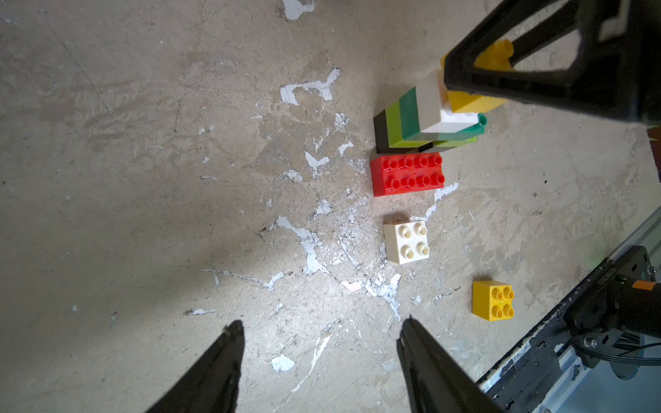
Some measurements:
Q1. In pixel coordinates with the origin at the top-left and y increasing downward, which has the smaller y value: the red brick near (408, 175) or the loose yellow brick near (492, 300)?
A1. the red brick

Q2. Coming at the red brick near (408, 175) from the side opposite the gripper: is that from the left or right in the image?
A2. right

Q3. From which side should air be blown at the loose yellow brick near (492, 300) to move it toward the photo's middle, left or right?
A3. right

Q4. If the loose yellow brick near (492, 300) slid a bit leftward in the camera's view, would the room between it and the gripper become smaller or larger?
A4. smaller

